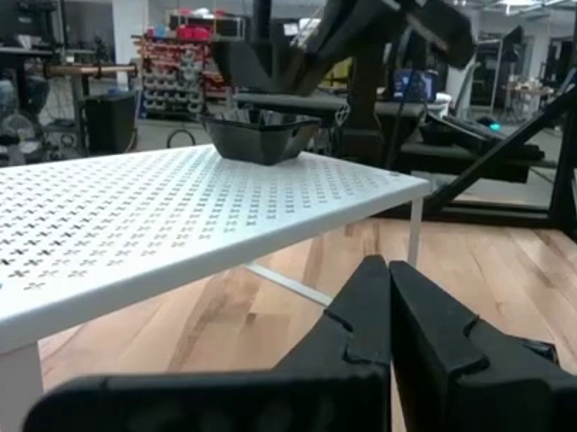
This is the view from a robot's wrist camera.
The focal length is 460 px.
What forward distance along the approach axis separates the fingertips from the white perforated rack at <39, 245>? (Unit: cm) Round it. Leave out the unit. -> 10
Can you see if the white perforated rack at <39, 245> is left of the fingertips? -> Yes.
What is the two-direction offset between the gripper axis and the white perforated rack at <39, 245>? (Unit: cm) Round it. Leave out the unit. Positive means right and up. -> (-16, -4)
